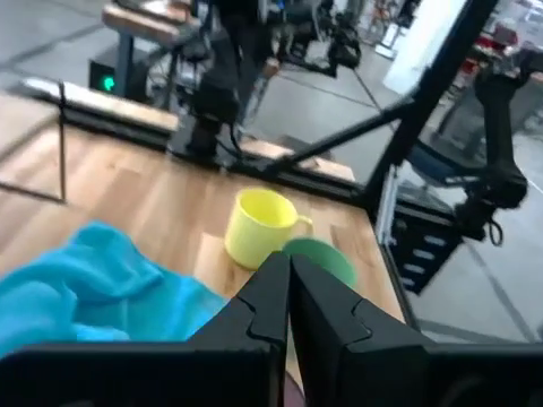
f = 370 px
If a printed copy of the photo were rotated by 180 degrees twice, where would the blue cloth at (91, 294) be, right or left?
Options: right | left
left
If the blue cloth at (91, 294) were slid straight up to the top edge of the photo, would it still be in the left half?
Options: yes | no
yes
